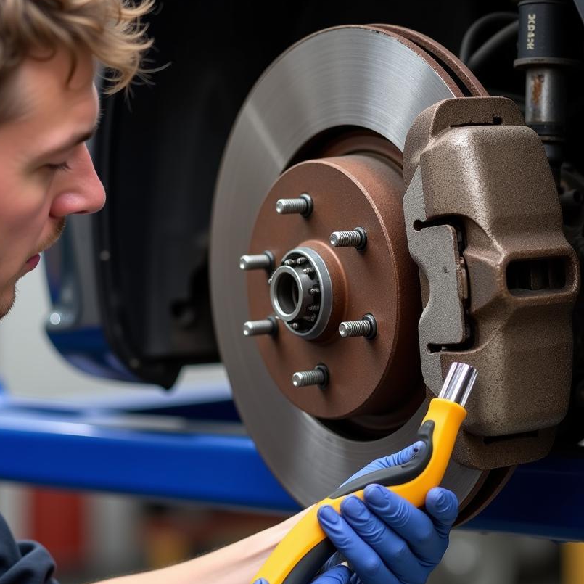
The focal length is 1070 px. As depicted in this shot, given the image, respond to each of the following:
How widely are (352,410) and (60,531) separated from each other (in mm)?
2957

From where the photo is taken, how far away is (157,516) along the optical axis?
12.2ft

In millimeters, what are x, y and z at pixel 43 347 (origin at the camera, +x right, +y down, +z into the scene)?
(-862, 191, 3733)

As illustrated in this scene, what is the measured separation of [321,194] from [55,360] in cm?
302

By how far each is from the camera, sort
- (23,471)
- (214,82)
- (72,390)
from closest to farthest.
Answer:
(214,82) → (23,471) → (72,390)

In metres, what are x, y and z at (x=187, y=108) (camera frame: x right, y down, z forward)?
(-0.12, -0.21, 1.26)

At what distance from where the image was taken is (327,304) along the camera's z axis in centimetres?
86

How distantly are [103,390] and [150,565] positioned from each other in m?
0.72

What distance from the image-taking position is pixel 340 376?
0.89 meters

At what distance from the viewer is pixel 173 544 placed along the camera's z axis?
3.57 metres

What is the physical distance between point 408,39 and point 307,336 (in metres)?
0.25

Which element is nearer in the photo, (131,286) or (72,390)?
(131,286)

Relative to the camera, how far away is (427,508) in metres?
0.76

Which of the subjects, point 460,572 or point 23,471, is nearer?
point 23,471

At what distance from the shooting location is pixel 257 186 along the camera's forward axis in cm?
102

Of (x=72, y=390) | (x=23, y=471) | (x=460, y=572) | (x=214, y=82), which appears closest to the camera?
(x=214, y=82)

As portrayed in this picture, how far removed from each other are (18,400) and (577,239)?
1.20m

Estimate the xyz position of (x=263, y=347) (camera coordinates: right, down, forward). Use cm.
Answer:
(-3, 5, 97)

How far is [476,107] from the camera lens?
0.79 metres

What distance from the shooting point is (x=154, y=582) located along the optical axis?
3.15ft

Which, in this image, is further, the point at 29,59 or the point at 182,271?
the point at 182,271

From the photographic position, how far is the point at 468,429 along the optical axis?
30.2 inches

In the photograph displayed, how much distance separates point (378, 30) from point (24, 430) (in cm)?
85
